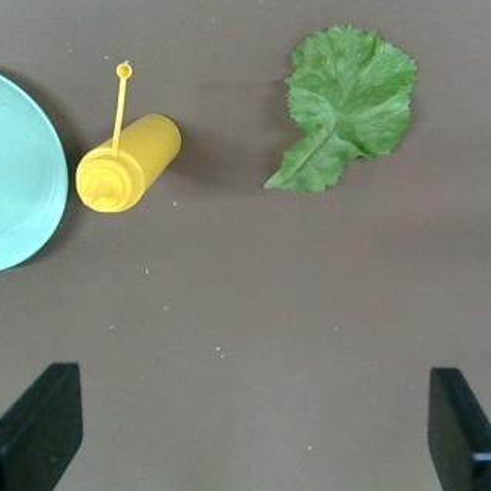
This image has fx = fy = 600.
To set a sponge in the same half of the image as the green lettuce leaf, should the robot put it in the right or left half?
Answer: right
If a grasp were aimed at the exact centre of this view, on which side of the green lettuce leaf would the gripper close, right or left?
Answer: left
